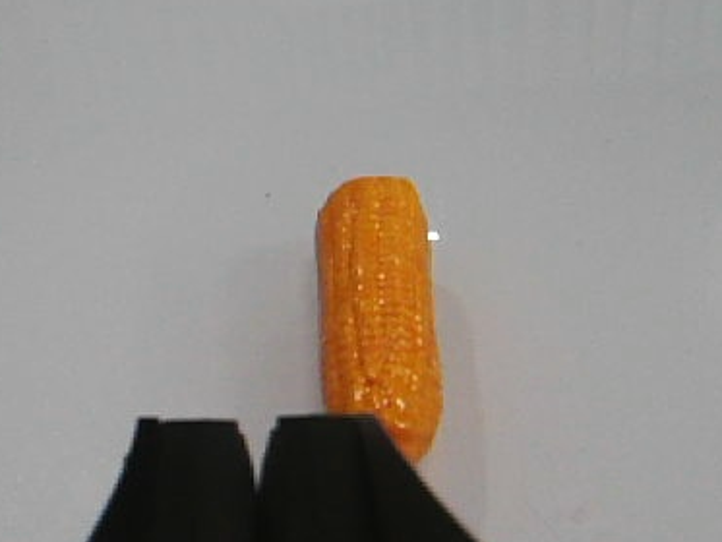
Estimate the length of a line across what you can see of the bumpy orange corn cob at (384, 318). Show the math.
True size ≈ 3.7 cm
Endpoints: (322, 323), (432, 315)
Apparent size = √((432 − 322)² + (323 − 315)²) = 110 px
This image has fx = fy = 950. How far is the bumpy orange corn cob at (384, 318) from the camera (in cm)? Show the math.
Distance = focal length × true size / apparent size = 950 × 3.7 / 110 = 32.0 cm
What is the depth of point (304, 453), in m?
0.105
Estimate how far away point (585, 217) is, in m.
0.405
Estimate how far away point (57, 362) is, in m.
0.376
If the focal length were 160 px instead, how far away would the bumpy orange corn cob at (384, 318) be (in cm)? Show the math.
Distance = focal length × true size / apparent size = 160 × 3.7 / 110 = 5.4 cm
